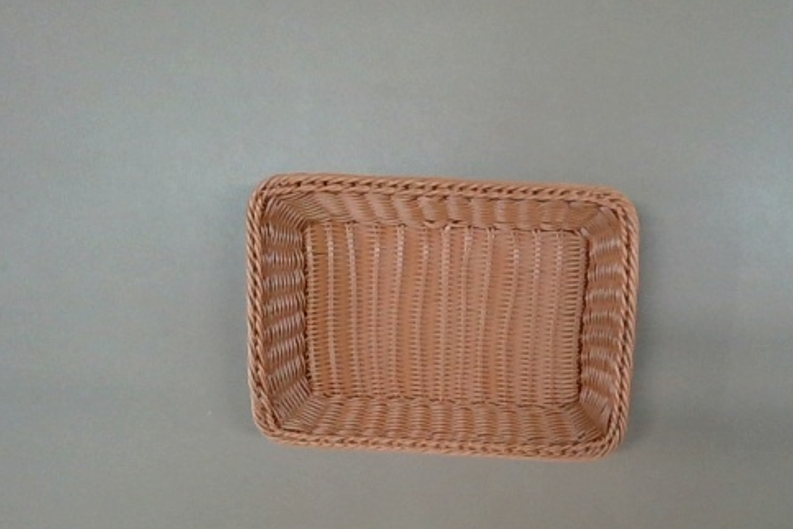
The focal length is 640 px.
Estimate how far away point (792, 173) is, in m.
0.606
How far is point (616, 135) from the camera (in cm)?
60.3
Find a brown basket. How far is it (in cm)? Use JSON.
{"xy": [440, 183], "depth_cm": 55.4}
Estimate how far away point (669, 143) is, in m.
0.603
